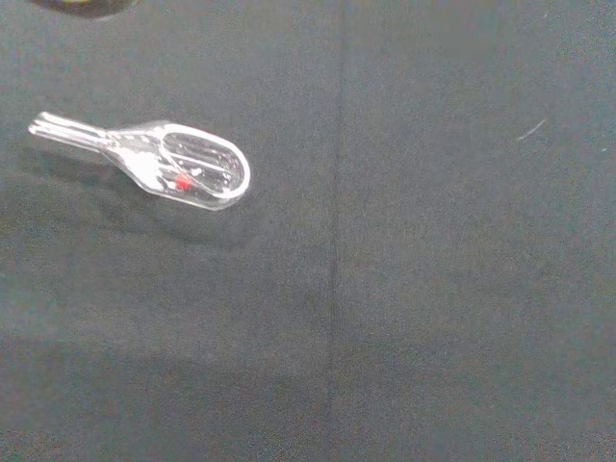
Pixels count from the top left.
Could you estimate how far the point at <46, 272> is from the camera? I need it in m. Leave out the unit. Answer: 0.266
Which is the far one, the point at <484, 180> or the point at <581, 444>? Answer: point at <484, 180>
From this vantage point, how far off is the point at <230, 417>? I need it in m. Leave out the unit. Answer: 0.254
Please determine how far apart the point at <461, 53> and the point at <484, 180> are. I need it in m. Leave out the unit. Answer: 0.108
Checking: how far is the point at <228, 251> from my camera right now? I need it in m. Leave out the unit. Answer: 0.292
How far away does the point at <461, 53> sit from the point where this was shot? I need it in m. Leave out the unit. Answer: 0.412
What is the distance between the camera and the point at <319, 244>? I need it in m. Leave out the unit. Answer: 0.307
